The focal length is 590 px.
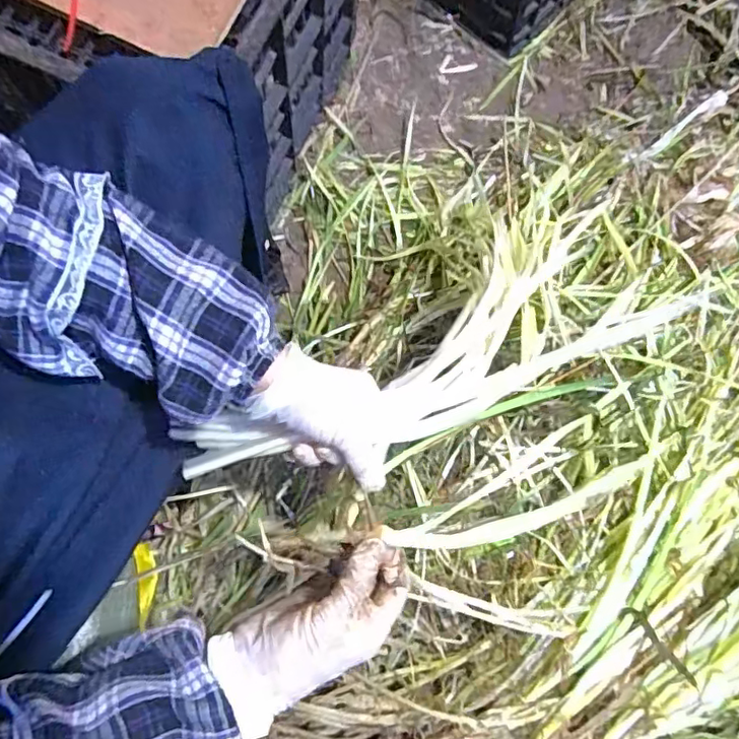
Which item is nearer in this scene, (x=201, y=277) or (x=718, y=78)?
(x=201, y=277)

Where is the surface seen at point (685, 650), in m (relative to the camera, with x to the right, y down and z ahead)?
(0.271, 0.241, 0.506)

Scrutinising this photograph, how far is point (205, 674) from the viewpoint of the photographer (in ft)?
1.11

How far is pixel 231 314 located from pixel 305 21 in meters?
0.42

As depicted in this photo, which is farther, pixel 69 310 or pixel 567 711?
pixel 567 711

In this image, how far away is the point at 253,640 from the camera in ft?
1.19

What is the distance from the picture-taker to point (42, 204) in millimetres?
325

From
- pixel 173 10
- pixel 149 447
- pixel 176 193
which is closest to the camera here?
pixel 176 193

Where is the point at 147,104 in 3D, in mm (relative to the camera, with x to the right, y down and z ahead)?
(-140, -168, 373)

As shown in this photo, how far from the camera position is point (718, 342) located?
631mm

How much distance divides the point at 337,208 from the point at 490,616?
1.716 ft

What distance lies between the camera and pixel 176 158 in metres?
0.37

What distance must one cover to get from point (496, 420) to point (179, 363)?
1.071 ft

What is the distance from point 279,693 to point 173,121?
0.35 metres

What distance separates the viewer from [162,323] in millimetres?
335

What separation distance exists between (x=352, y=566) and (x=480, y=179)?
58.3 centimetres

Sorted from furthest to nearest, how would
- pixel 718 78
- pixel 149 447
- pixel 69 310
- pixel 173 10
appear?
pixel 718 78
pixel 173 10
pixel 149 447
pixel 69 310

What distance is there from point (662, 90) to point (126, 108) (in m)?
0.75

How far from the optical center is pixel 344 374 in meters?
0.42

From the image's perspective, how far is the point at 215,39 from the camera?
0.50 metres

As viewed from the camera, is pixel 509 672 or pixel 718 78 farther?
pixel 718 78

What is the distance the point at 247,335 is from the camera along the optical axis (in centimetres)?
35.1

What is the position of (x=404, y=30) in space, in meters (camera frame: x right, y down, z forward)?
(0.051, -0.490, 0.854)
